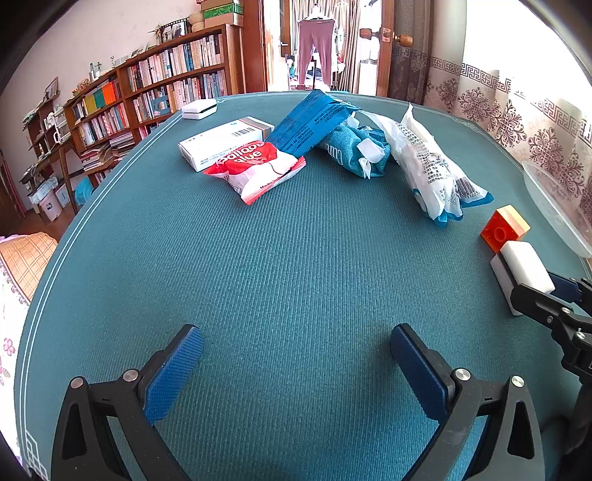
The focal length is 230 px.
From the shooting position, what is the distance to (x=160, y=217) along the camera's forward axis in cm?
17.3

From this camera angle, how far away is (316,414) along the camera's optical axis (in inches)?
3.53

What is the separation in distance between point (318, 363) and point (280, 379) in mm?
21

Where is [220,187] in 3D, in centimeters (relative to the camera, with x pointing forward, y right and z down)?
(19.3, -7.1, -6.7)

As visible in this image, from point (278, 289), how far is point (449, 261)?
4.86 inches

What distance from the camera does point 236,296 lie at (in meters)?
0.128

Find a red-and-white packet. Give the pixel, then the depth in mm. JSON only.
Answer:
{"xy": [255, 166], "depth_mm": 167}

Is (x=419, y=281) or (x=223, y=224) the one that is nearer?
(x=419, y=281)

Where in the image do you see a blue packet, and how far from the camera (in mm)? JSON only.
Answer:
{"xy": [310, 122], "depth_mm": 180}

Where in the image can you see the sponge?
(525, 266)

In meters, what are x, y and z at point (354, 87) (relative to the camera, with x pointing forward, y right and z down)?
(3.240, 1.050, -3.217)

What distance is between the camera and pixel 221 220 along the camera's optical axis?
167 mm

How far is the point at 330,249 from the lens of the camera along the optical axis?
148mm

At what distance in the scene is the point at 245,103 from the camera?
37.0cm

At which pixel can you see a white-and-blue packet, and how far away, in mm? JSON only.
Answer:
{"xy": [433, 166], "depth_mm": 143}

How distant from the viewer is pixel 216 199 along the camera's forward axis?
0.596ft

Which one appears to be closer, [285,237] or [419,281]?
[419,281]

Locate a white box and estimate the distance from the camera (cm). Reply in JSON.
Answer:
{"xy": [221, 142], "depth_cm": 20.8}

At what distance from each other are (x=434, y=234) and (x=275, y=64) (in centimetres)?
286.9

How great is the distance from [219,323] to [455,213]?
185 millimetres

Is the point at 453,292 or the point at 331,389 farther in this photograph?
the point at 453,292

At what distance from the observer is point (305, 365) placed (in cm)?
10.5

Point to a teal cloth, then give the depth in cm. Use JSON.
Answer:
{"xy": [352, 151], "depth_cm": 17.7}
